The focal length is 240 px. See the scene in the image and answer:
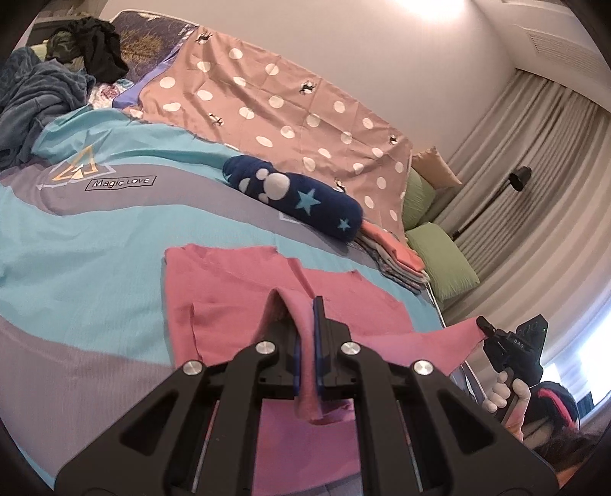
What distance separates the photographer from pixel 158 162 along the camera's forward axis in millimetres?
429

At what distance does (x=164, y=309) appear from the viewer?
205mm

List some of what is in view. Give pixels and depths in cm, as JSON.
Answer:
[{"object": "pink shirt", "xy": [228, 282], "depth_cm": 26.9}, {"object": "navy star-patterned roll", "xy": [294, 198], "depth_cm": 50.2}]

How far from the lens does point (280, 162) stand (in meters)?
0.775

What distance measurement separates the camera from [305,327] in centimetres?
8.9

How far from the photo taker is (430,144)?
4.519ft

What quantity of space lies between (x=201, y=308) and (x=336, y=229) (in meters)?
0.346

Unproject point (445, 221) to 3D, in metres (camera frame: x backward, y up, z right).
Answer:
(-1.435, 0.142, 0.981)

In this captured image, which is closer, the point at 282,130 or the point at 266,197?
the point at 266,197

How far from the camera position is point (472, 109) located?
121.5 cm

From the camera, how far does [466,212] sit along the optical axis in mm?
1321

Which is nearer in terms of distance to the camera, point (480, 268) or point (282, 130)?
point (282, 130)

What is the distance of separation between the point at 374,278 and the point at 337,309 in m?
0.191

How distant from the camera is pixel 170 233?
284 millimetres

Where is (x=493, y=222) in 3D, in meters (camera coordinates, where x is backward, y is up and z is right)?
(-1.095, 0.117, 1.149)

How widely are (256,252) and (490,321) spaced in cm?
140.0

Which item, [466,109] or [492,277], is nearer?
[492,277]

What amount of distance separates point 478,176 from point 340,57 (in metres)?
1.174
